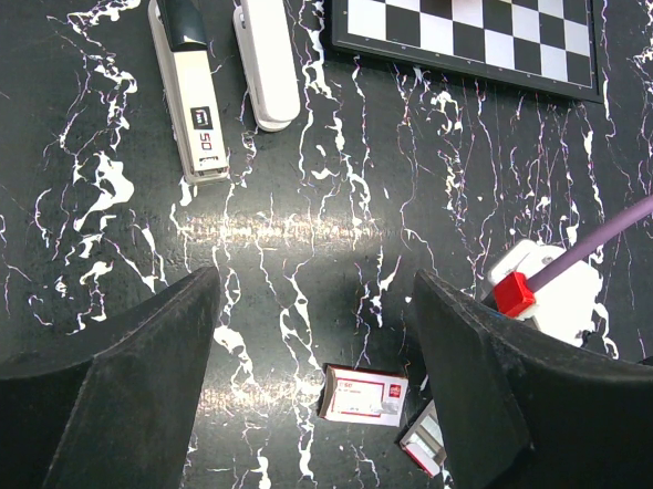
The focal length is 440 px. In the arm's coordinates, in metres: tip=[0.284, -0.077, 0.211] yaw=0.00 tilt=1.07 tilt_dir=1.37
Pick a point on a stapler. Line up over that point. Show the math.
Stapler: pixel (258, 18)
Where the gripper would land: (226, 288)
Gap right in the picture ≈ 0.006 m
Gap up in the picture ≈ 0.195 m
Picture right, in the arm's axes = (cos(yaw), sin(yaw)) = (cos(0.00), sin(0.00)) = (1.000, 0.000)
Picture up, in the arm's axes = (-sin(yaw), cos(yaw)) = (0.000, 1.000)
Move = gap right × picture right + gap up × picture up = 0.006 × (1.000, 0.000) + 0.195 × (0.000, 1.000) = (0.006, 0.195) m
New position = tip + move = (0.284, -0.077) + (0.006, 0.195) = (0.290, 0.118) m
Length of the move = √(0.006² + 0.195²) = 0.195 m
Already lined up (within 0.02 m)? 0.195 ≥ 0.02, so no
